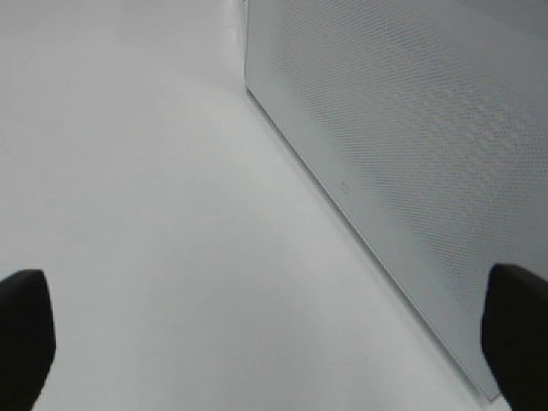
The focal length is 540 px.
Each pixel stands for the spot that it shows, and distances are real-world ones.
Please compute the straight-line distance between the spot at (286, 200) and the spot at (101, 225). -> 14.9 centimetres
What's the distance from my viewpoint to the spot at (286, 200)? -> 45.7 centimetres
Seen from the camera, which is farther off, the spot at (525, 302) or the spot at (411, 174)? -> the spot at (411, 174)
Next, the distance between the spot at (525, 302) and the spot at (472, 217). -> 21.2 centimetres
